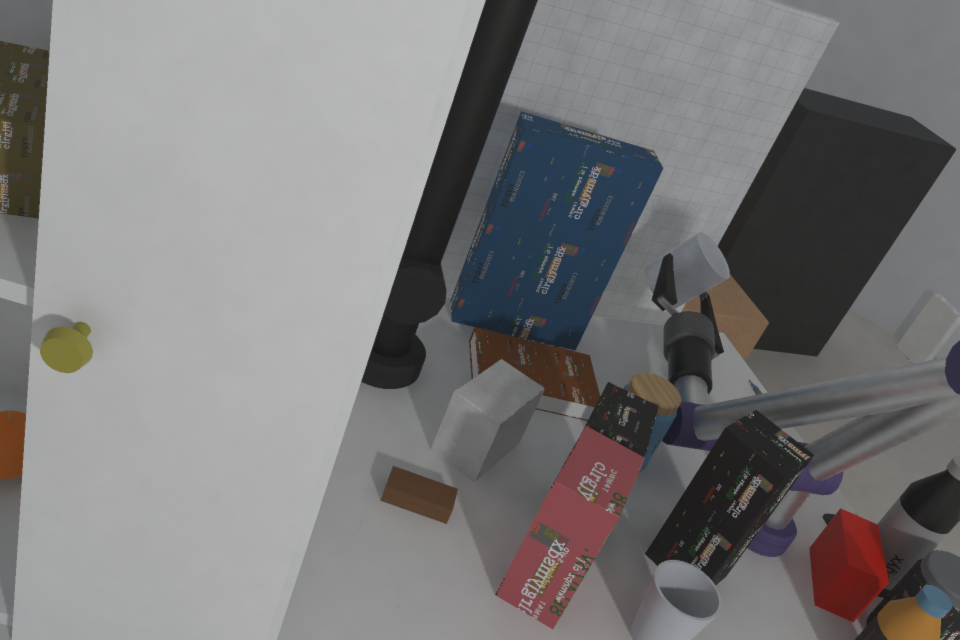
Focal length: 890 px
Find the depth of the block at (x=847, y=565). In centimetres, please. Leave out the unit.
98.7
Need to know the nearer one: pixel (x=394, y=513) or pixel (x=438, y=0).
pixel (x=438, y=0)
What's the camera's distance to pixel (x=283, y=262) (centimetres)? Leave out the unit.
49.2
Distance of the box at (x=731, y=496) from the lens (centimetres)? Leave out the unit.
90.8
In the actual world, the box at (x=731, y=496) is how far from the block at (x=847, y=565) (centimetres)? Leave out the unit.
19.4
Judging from the image, how far is the cup at (x=684, y=596) from pixel (x=283, y=262) (centimetres)? Leave out the unit.
60.4
